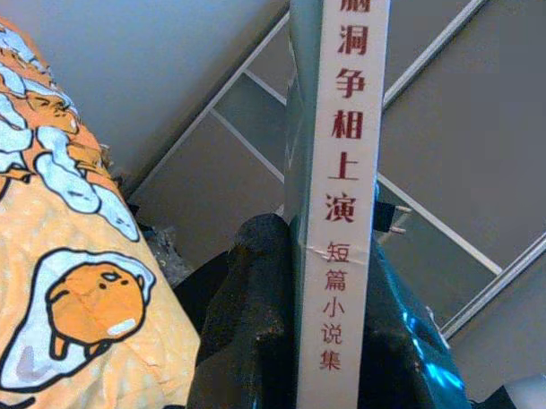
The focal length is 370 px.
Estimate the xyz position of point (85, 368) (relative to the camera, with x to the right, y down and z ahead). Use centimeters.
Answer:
(-18.1, 15.9, 35.4)

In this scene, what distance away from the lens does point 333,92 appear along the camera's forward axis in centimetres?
6.1

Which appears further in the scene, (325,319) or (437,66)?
(437,66)

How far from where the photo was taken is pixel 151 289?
536 millimetres

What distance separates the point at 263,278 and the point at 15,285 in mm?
391

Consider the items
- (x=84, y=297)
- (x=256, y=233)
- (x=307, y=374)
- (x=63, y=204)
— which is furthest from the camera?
(x=63, y=204)

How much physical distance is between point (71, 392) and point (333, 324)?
362 mm

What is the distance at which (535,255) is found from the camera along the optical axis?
102.2 cm

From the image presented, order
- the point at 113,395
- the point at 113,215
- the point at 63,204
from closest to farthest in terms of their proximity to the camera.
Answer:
the point at 113,395 < the point at 63,204 < the point at 113,215

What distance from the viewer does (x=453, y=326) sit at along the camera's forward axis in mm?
1072

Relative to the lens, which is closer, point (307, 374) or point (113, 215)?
point (307, 374)

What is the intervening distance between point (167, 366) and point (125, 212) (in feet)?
1.07

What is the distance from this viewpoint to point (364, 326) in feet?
0.21

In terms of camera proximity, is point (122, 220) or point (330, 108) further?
point (122, 220)

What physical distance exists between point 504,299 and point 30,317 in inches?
45.76

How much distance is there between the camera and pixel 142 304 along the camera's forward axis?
1.622ft

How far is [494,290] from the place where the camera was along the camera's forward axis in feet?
3.45

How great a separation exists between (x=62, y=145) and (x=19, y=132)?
84 millimetres

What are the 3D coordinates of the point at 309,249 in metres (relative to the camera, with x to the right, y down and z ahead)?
(0.006, 0.007, 0.060)

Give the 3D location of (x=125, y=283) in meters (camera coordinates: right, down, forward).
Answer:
(-0.201, 0.108, 0.499)

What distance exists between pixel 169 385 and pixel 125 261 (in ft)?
0.63

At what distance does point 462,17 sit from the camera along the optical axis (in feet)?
4.00

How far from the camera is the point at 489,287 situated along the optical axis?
3.479ft
